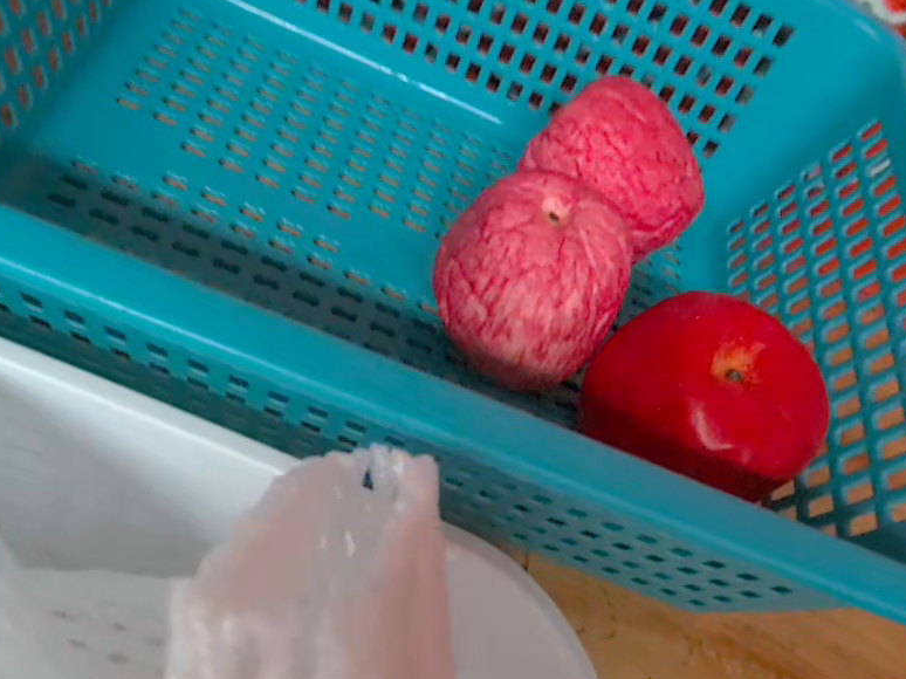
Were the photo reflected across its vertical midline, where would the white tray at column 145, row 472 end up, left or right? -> right
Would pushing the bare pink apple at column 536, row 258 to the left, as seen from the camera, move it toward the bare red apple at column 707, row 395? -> no
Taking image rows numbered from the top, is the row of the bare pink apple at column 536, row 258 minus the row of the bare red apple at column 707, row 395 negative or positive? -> negative
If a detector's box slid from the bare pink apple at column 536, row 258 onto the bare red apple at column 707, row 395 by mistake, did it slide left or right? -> right
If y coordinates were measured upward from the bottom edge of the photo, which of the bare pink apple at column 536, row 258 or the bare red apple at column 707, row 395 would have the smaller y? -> the bare red apple
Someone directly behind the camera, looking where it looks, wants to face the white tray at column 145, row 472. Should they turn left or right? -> left
